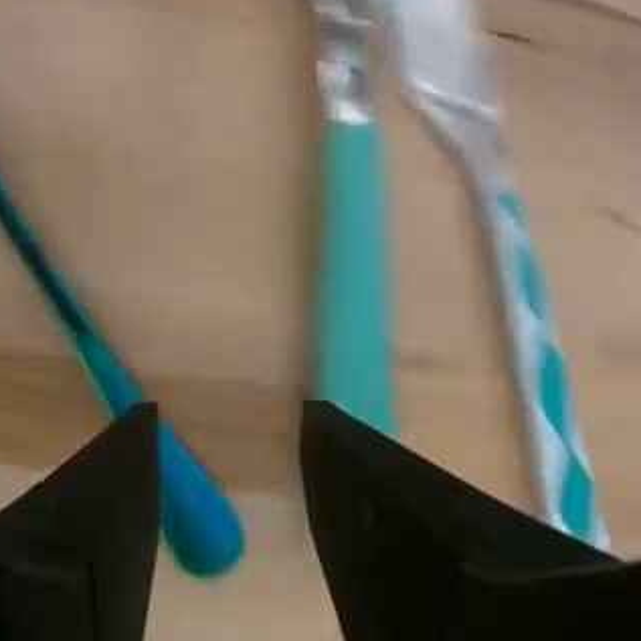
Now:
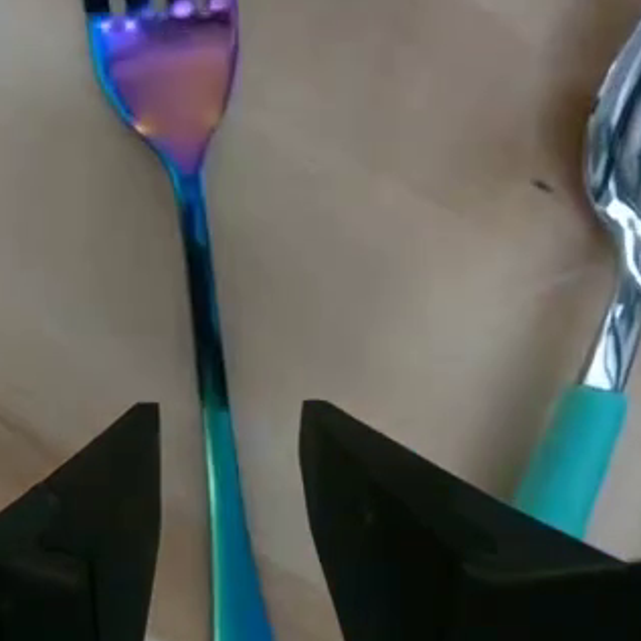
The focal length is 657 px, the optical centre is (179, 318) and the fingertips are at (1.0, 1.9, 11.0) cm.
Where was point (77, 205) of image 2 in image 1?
out of view
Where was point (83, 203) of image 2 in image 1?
out of view
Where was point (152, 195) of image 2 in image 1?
out of view
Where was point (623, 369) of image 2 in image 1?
[372, 98]
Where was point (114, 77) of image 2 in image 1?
out of view
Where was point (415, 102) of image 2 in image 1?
out of view
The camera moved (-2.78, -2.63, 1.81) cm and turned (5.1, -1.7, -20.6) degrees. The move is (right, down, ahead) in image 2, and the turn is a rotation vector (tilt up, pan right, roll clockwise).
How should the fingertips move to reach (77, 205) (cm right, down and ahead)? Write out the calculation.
Same point in image 1: out of view, so can't triangulate
Depth by eye ~ 11.0 cm
Right of the camera = (x - centre x) * depth / focal length = (77 - 179) * 11.0 / 657 = -1.7 cm
Down from the camera = (y - centre y) * depth / focal length = (205 - 318) * 11.0 / 657 = -1.9 cm
Offset = (right, down, depth) - fingertips = (-1.7, -1.9, 11.0) - (1.0, 1.9, 11.0) = (-2.7, -3.8, 0.0) cm
Would closing now pinch that exact spot? no
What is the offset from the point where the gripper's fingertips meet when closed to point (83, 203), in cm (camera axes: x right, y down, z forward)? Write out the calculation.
Same point in image 1: out of view, so can't triangulate
Depth by eye ~ 11.0 cm
Right of the camera = (x - centre x) * depth / focal length = (83 - 179) * 11.0 / 657 = -1.6 cm
Down from the camera = (y - centre y) * depth / focal length = (203 - 318) * 11.0 / 657 = -1.9 cm
Offset = (right, down, depth) - fingertips = (-1.6, -1.9, 11.0) - (1.0, 1.9, 11.0) = (-2.6, -3.8, 0.0) cm
Would closing now pinch that exact spot? no
